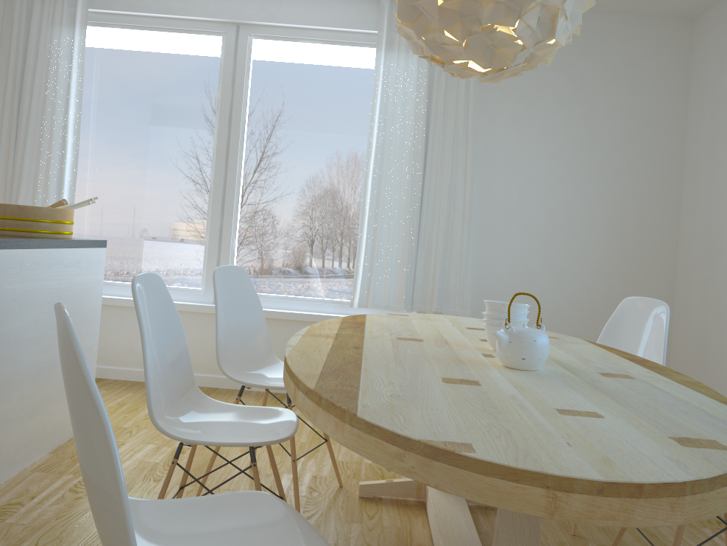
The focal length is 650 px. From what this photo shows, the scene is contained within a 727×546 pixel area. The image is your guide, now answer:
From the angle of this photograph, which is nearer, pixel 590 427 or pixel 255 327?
pixel 590 427

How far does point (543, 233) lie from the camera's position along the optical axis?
4329 millimetres

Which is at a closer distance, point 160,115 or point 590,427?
point 590,427

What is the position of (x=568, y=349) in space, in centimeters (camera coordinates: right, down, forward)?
(72, 27, 229)

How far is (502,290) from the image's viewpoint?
4.35 meters

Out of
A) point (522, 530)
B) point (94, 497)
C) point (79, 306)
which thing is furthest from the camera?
point (79, 306)

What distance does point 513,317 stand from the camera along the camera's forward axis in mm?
2077

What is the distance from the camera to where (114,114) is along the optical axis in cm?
443

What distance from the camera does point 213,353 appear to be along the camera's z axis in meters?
4.40

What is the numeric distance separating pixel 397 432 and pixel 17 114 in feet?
13.6

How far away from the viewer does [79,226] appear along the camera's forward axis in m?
4.47

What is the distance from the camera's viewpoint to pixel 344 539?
2344 mm

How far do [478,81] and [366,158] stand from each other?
7.47 feet

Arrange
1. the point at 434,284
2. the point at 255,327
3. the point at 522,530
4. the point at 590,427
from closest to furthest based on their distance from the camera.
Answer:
1. the point at 590,427
2. the point at 522,530
3. the point at 255,327
4. the point at 434,284

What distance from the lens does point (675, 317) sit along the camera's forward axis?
4.31 m

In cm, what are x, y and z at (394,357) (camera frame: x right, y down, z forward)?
(9, 24, 185)

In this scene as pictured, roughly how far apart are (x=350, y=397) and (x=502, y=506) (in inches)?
16.7

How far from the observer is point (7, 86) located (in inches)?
168

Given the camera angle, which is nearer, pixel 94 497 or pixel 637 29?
pixel 94 497

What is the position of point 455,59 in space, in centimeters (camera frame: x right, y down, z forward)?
(29, -66, 198)

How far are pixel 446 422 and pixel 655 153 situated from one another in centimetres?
373

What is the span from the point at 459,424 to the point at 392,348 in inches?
32.1

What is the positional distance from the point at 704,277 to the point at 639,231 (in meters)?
0.52
